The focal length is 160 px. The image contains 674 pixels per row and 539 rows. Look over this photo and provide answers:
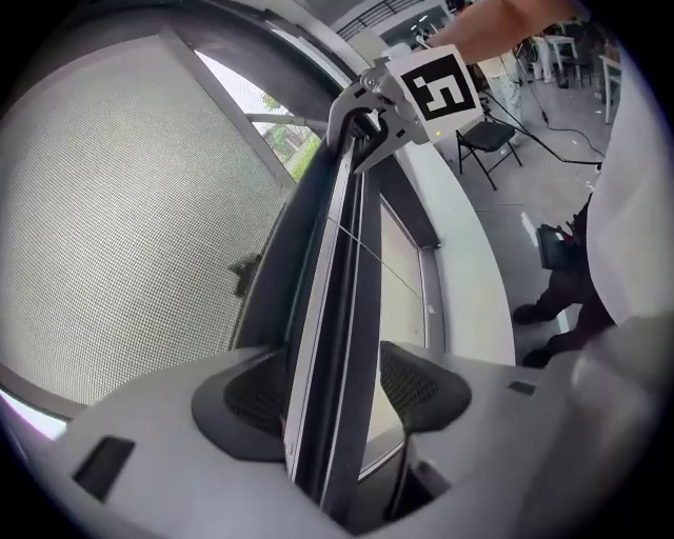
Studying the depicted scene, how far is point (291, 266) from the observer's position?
108 millimetres

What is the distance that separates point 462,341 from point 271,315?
2.636ft

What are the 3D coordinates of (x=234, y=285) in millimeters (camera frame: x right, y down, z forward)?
(-254, 45, 361)

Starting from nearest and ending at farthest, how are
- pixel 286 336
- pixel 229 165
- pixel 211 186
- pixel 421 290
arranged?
pixel 286 336 → pixel 211 186 → pixel 229 165 → pixel 421 290

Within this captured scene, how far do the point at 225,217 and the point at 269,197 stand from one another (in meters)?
0.181

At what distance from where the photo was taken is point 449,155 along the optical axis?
56.38 inches

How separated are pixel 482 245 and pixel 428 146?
1.276m

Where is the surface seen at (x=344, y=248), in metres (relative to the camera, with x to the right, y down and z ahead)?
(0.012, -0.024, 0.198)

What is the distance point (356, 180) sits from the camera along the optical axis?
26.9 cm

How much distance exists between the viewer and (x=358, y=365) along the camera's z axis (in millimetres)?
152

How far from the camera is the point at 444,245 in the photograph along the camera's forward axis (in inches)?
31.14

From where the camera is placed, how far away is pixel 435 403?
0.047 metres

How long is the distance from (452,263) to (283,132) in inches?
37.02

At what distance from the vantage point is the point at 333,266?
0.182 metres

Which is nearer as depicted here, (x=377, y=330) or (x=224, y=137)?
(x=377, y=330)

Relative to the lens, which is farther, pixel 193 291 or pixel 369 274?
pixel 193 291

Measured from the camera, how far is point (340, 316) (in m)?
0.161

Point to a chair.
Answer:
(491,137)

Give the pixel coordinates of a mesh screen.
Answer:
[127,211]
